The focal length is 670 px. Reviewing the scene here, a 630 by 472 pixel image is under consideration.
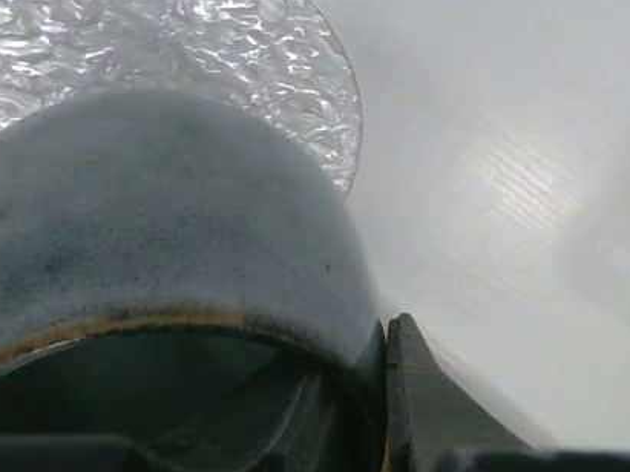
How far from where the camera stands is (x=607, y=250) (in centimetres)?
28.7

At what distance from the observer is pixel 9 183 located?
11.0cm

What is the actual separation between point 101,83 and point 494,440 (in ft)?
0.575

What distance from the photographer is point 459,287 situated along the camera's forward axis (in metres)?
0.275

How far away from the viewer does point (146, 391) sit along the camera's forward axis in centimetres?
15.8

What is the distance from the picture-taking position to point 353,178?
9.58 inches

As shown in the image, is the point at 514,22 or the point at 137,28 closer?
the point at 137,28

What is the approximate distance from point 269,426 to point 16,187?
57 millimetres

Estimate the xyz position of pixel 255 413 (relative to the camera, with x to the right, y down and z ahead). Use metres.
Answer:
(-0.008, 0.023, 0.089)

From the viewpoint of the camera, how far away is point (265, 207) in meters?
0.112

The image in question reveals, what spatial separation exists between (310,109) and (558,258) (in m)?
0.131

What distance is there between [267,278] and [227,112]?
41 mm

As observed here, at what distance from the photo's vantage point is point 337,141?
237 millimetres

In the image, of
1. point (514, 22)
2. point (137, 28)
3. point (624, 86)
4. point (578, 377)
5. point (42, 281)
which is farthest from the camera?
point (578, 377)

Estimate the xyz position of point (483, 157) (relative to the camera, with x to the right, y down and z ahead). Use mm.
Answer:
(66, -31, 254)

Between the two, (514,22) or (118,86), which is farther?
(514,22)

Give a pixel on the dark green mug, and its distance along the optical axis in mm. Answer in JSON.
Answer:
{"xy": [129, 212], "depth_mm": 103}

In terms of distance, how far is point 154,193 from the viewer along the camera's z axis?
106 mm
